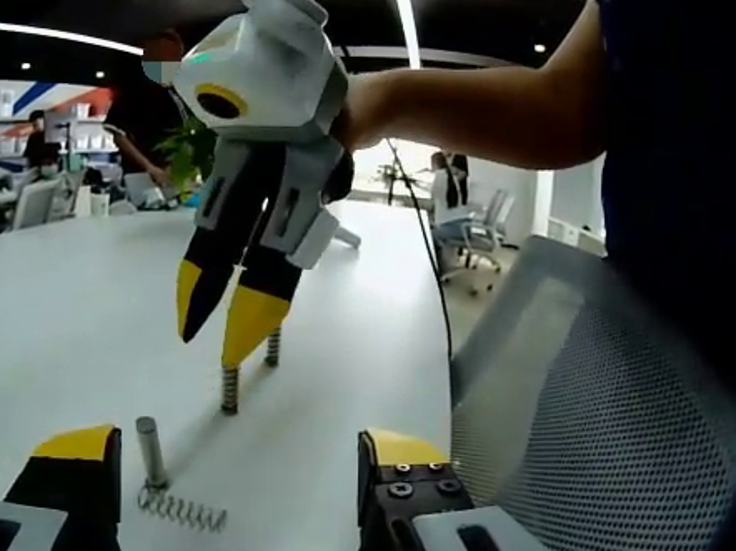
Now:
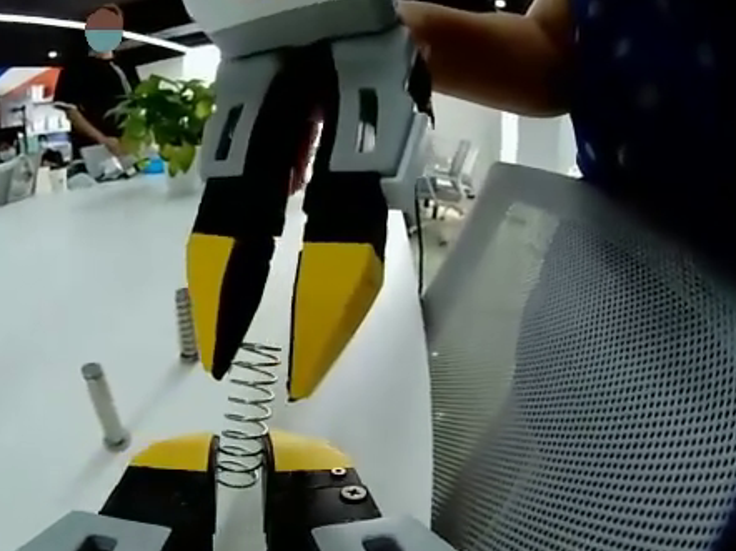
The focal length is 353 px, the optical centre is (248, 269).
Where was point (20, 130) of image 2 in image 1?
[63, 147]
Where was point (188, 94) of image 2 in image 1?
hidden
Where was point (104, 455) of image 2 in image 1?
[146, 494]
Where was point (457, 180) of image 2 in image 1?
[491, 229]
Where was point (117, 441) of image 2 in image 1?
[160, 484]
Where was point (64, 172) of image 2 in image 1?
[106, 197]
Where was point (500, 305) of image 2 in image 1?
[523, 377]
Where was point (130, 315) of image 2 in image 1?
[172, 358]
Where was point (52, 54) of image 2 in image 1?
[99, 74]
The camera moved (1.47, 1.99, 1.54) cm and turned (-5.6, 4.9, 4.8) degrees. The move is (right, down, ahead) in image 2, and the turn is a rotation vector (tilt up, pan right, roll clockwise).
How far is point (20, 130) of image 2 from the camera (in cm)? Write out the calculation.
Same point in image 1: (63, 147)
Lens distortion: too large to triangulate
Depth ≈ 311.2 cm
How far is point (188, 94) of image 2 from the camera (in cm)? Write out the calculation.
Same point in image 1: hidden, so can't triangulate
Depth ≈ 78.3 cm
